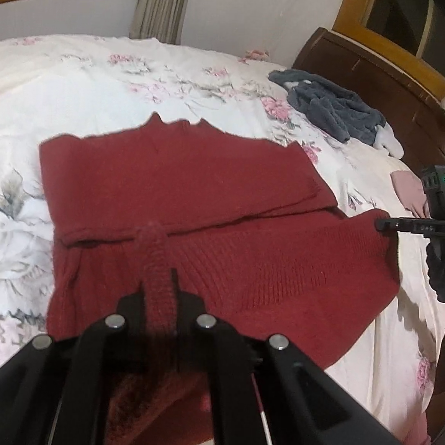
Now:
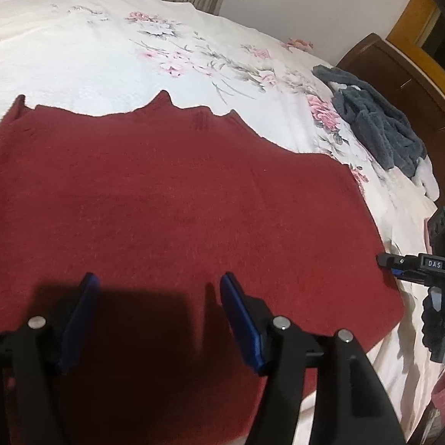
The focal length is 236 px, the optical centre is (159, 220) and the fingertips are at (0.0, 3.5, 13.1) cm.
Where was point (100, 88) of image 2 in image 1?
[108, 115]
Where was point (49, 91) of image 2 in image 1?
[73, 119]
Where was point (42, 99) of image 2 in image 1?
[71, 126]
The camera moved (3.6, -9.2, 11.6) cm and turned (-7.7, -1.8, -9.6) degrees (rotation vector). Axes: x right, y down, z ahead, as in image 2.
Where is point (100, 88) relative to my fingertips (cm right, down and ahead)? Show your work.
Same point in image 1: (108, 115)
Lens distortion: too large to triangulate
Estimated depth ≈ 27.2 cm
Right of the camera ≈ -8.0 cm
Down from the camera ≈ -17.6 cm
Offset = (right, down, depth) - fingertips = (-8.0, -17.6, 27.2) - (0.0, 3.5, 13.1) = (-8.0, -21.1, 14.1) cm
Between the fingers? no
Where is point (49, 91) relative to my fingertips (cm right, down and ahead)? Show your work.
Same point in image 1: (73, 119)
Lens distortion: too large to triangulate
Estimated depth ≈ 24.3 cm
Right of the camera ≈ -14.1 cm
Down from the camera ≈ -16.4 cm
Offset = (right, down, depth) - fingertips = (-14.1, -16.4, 24.3) - (0.0, 3.5, 13.1) = (-14.1, -19.9, 11.2) cm
Between the fingers? no
